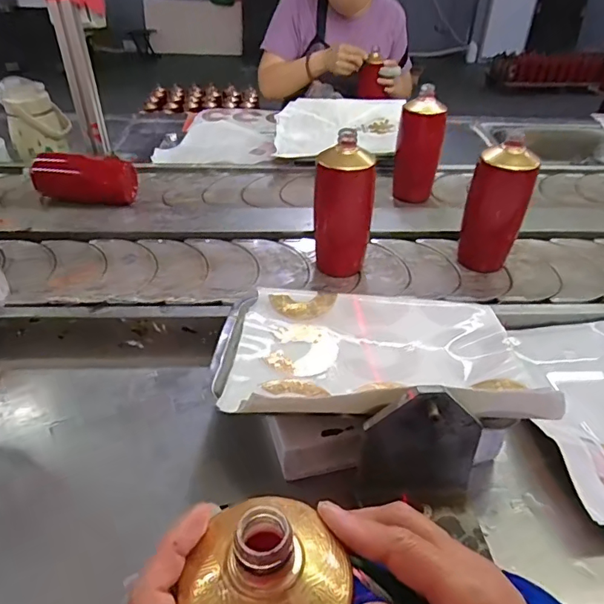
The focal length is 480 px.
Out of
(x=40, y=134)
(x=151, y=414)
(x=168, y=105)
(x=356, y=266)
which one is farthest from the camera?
(x=168, y=105)

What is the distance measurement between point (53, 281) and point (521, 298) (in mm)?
663

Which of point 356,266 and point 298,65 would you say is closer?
point 356,266

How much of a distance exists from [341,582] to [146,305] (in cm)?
49.0

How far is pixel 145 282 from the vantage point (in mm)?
681

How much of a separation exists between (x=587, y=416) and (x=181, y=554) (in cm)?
48.5

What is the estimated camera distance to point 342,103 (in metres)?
1.207

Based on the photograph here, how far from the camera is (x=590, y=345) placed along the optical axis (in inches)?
24.21

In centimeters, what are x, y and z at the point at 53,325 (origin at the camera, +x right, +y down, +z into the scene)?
(-31.3, 3.0, 60.6)

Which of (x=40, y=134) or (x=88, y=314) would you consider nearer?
(x=88, y=314)

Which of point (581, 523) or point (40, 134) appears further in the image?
point (40, 134)

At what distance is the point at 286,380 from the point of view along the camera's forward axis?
0.491 meters

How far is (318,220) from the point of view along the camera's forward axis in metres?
0.681

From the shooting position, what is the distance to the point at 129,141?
3.968 feet

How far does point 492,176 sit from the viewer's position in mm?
667

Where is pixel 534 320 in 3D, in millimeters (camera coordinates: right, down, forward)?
(303, 24, 626)

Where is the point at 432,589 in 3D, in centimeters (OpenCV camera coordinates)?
(5.6, 12.5, 20.8)

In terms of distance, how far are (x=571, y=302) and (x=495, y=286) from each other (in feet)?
0.328

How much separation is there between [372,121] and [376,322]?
0.791 meters

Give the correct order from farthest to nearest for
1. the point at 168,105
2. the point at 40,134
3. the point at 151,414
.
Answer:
the point at 168,105
the point at 40,134
the point at 151,414

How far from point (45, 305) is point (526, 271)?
2.276 feet

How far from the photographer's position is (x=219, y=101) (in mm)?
2405

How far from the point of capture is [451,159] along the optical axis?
1.402 m
